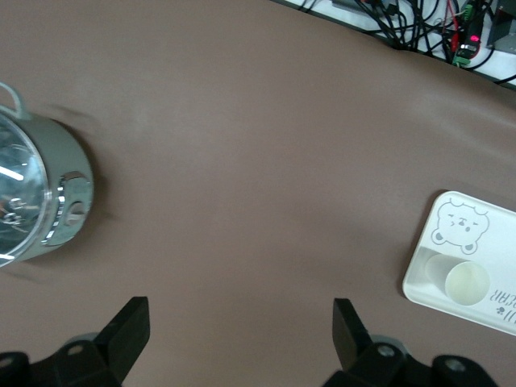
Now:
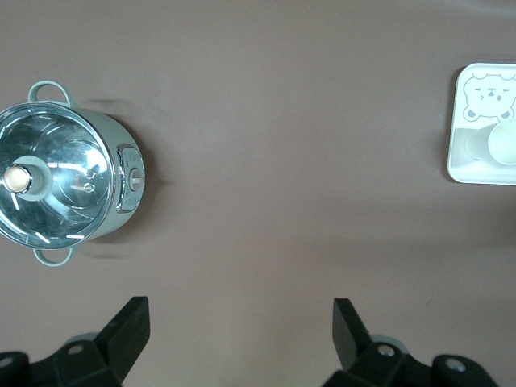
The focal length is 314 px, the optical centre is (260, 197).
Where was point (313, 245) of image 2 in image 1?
[250, 323]
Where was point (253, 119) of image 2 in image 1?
[224, 179]
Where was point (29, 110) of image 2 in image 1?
out of view
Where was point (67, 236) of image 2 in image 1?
out of view
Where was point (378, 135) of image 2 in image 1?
[345, 232]
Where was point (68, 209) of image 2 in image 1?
out of view
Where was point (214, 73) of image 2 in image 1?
[197, 119]
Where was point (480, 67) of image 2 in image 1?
[459, 196]
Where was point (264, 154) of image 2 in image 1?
[225, 217]
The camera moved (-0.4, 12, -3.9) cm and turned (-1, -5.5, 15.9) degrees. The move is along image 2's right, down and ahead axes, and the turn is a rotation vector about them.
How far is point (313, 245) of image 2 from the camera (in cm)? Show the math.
Same point in image 1: (250, 323)
Lens distortion: small
With the camera's turn undone = (250, 323) rotated by (1, 5.5, -15.9) degrees = (314, 311)
Shift in y = 311 - 245 = 66 px
Pixels from centre = 311 - 197 = 114 px
Depth = (focal length * move down - pixels from centre * move ahead) / shift = (314 * 12 - 114 * (-3.9)) / 66 = (3768 - (-444.6)) / 66 = 4212.6 / 66 = 63.8 cm
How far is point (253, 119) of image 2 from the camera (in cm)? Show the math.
Same point in image 1: (224, 179)
Lens distortion: small
With the camera's turn undone = (224, 179) rotated by (1, 5.5, -15.9) degrees = (250, 180)
Shift in y = 180 - 119 = 61 px
Pixels from centre = 180 - 197 = -17 px
Depth = (focal length * move down - pixels from centre * move ahead) / shift = (314 * 12 - (-17) * (-3.9)) / 61 = (3768 - 66.3) / 61 = 3701.7 / 61 = 60.7 cm
